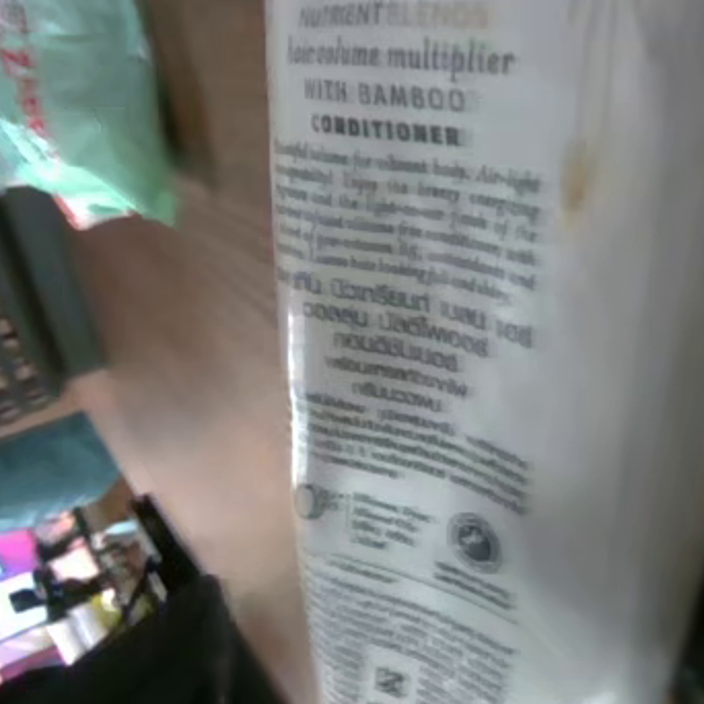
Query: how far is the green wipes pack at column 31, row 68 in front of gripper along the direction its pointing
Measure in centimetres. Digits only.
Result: 12.7
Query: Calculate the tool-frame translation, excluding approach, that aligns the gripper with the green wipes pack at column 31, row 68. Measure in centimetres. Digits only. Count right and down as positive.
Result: -11.6, -7.0
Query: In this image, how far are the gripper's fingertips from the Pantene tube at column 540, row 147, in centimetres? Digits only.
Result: 6.5
